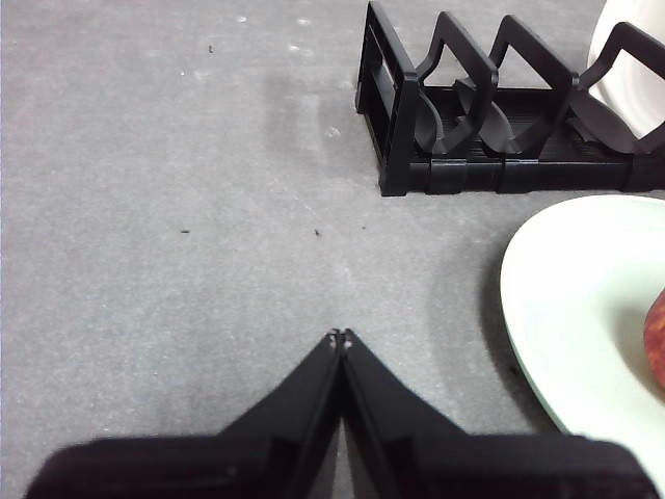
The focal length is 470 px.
Question: What is the distance between the camera and the point at (43,316), in meters?
Answer: The depth is 0.217 meters.

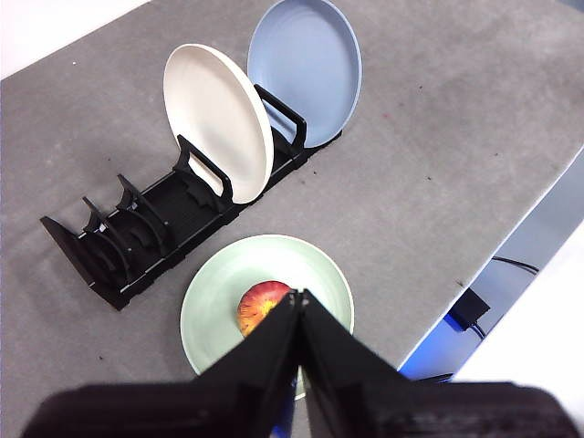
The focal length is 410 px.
Question: What is the distance between the camera and the point at (529,182), in meters?
Answer: The depth is 0.595 meters.

